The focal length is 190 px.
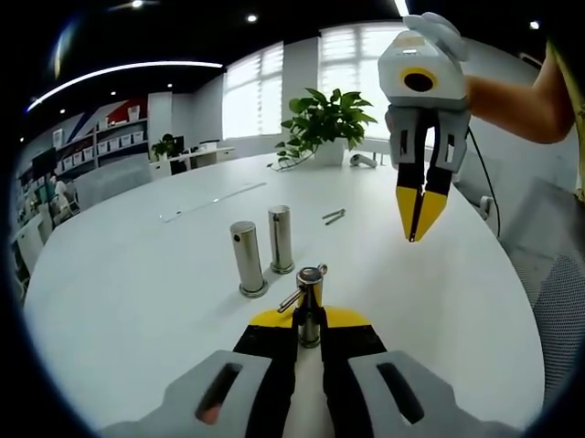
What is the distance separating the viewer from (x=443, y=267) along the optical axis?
0.183 m

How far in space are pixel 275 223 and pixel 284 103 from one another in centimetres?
302.0

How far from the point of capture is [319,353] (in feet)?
0.356

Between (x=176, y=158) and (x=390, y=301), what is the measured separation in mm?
3213

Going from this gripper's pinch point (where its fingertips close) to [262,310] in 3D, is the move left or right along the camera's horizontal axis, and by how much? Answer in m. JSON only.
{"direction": "left", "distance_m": 0.038}

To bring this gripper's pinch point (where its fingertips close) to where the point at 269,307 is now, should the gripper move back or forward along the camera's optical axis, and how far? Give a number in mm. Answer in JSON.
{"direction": "forward", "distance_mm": 31}

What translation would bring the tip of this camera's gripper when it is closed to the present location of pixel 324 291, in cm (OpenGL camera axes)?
(1.3, -0.3, -4.9)

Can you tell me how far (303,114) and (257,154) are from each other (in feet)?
8.786

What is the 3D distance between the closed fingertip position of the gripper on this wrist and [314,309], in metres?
0.018

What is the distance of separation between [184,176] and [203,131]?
4.314 metres

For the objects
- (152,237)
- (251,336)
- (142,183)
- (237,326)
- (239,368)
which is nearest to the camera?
(239,368)

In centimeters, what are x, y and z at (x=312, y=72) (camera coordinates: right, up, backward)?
(9.0, 211.7, -211.8)

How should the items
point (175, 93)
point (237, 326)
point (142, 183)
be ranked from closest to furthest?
1. point (237, 326)
2. point (142, 183)
3. point (175, 93)

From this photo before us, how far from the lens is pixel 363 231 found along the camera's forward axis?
26.7 cm

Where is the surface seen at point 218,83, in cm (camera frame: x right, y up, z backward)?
(-198.2, 314.2, -318.0)

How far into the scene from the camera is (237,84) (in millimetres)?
2967

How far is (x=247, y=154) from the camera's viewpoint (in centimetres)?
333.8

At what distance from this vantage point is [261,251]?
22.1cm

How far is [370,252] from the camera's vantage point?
0.219 metres

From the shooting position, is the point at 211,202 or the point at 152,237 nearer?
the point at 152,237

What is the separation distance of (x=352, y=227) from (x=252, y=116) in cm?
352.6

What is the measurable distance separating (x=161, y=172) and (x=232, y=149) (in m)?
1.304

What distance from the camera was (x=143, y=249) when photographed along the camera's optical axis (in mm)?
206

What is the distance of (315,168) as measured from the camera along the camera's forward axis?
29.06 inches

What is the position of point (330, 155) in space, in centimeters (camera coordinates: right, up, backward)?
(10.6, 28.6, -78.6)

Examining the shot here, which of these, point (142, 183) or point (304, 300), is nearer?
point (304, 300)

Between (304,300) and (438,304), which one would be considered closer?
(304,300)
